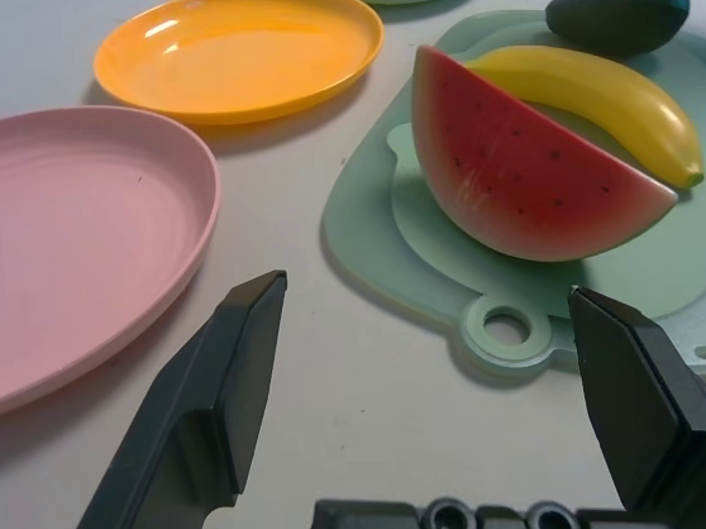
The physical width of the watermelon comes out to 2.4 in.
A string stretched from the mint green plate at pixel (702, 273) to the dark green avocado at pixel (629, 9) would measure 8.3 in.
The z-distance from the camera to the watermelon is 8.2 in.
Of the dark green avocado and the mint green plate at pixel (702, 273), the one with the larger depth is the dark green avocado.
